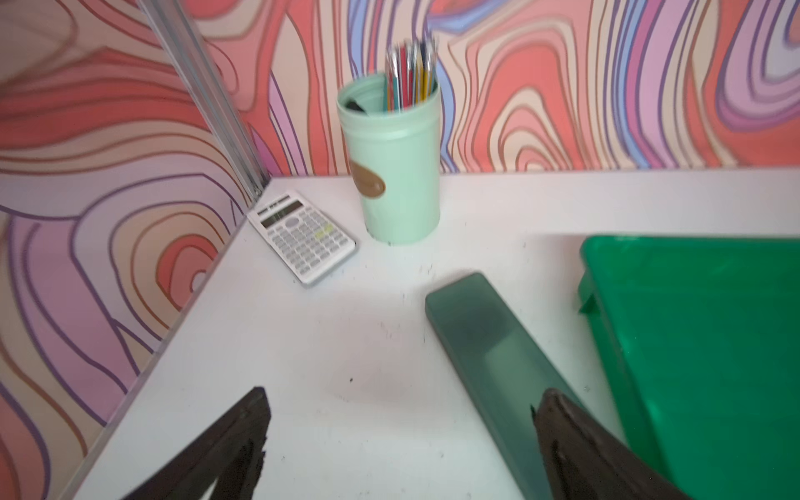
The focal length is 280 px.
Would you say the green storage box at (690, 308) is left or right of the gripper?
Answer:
right
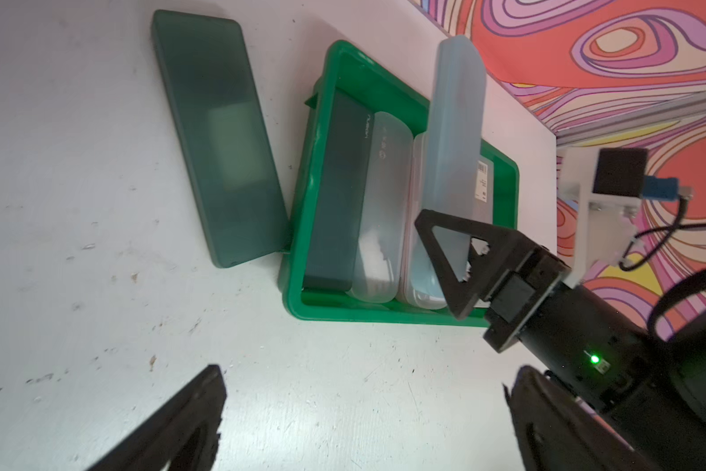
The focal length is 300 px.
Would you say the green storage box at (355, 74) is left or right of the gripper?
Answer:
left
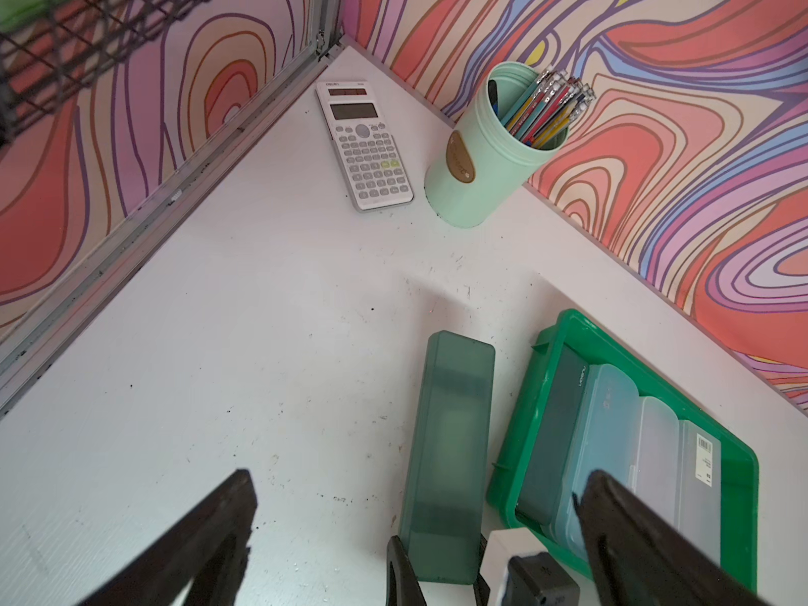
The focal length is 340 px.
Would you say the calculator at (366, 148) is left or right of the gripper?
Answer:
left
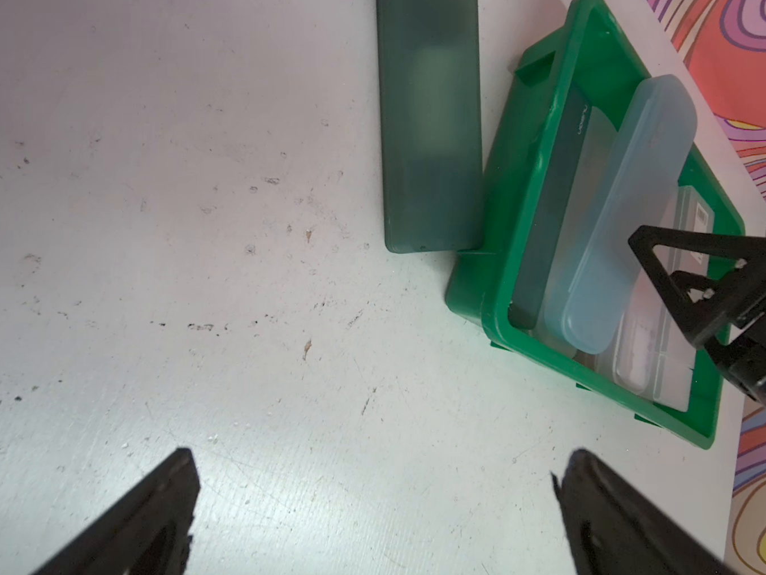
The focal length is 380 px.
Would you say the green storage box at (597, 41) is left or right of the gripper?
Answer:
right
